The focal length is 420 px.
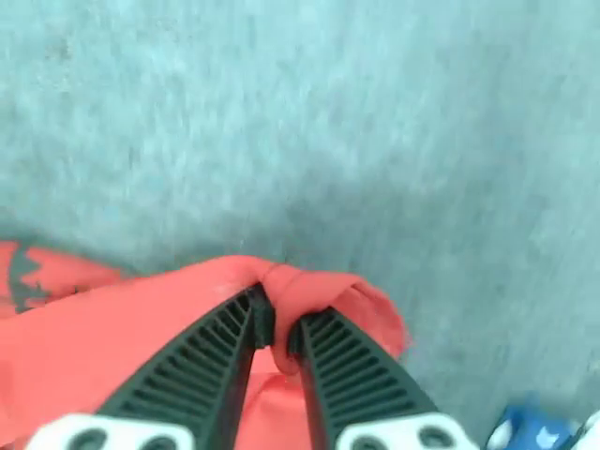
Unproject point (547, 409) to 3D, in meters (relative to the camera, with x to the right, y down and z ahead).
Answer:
(0.136, 0.105, 0.242)

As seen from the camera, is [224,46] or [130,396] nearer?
[130,396]

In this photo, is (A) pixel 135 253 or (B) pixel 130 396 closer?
(B) pixel 130 396

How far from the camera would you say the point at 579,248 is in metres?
0.246

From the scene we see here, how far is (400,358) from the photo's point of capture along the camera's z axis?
9.12 inches

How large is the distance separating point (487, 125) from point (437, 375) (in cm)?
14.3

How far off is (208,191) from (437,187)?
0.125 meters

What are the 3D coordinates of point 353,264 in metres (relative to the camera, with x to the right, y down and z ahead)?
(0.024, 0.021, 0.229)

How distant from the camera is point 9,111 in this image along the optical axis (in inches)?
8.19

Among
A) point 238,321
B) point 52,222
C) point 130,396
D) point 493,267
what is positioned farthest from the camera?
point 493,267

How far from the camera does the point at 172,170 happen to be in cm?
21.8

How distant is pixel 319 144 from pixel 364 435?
0.570 feet

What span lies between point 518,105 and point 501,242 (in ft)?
0.258

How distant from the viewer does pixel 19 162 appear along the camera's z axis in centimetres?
20.9

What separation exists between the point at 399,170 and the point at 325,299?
130 millimetres

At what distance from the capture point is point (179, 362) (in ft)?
0.304

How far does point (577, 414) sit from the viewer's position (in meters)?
0.245

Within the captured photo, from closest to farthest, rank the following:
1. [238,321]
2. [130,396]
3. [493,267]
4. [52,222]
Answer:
[130,396] → [238,321] → [52,222] → [493,267]

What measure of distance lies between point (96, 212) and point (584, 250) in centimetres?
27.0

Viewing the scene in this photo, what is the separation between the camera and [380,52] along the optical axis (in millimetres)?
232

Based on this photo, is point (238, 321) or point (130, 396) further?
point (238, 321)

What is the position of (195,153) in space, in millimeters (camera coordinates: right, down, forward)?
(-59, -37, 219)

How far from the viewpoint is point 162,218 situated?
0.712 feet
